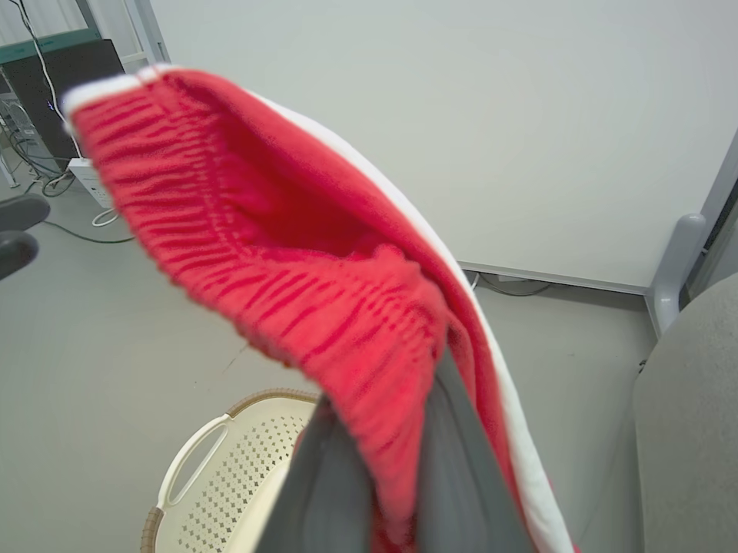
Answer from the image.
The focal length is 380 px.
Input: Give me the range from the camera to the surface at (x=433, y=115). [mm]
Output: 613 mm, roughly.
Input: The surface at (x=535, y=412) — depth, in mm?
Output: 588 mm or so.
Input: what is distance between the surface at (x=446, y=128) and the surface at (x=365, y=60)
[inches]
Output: My estimate is 6.7 in.
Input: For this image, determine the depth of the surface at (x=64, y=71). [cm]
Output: The depth is 151.3 cm.
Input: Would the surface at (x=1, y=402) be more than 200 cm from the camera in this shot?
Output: no
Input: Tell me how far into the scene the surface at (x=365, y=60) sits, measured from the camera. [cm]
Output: Roughly 60.1 cm from the viewpoint.
